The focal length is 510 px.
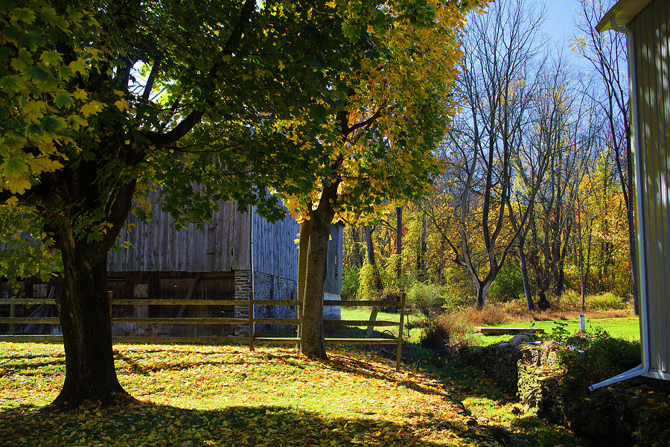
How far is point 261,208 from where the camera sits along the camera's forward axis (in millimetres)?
8711

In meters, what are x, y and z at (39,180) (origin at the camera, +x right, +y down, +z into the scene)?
(-4.08, -0.59, 7.02)

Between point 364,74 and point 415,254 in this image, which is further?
point 415,254

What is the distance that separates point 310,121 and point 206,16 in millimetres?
2191

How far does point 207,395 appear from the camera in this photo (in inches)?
351

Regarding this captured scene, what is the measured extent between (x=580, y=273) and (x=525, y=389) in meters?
27.8

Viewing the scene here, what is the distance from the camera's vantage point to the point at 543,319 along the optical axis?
846 inches

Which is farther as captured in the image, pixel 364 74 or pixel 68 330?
pixel 364 74

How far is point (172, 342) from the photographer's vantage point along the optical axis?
13.9 m

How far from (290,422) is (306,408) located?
2.94ft

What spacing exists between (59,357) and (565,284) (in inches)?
1401

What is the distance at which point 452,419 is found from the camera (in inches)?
309

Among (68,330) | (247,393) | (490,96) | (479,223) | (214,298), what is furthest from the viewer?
(479,223)

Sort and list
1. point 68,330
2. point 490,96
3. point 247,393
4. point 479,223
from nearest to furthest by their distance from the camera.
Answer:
point 68,330 < point 247,393 < point 490,96 < point 479,223

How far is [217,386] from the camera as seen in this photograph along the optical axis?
31.5 ft

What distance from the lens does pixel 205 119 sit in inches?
360

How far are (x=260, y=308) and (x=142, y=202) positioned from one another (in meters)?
9.96

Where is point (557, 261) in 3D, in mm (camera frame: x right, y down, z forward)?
(14748, 2536, 33625)

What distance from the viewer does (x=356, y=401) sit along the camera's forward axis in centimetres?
874

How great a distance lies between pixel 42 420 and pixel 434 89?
390 inches

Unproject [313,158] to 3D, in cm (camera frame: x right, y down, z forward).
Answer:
(-34, -104, 813)

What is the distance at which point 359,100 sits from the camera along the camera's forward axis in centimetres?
1033

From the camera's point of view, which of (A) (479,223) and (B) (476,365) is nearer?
(B) (476,365)
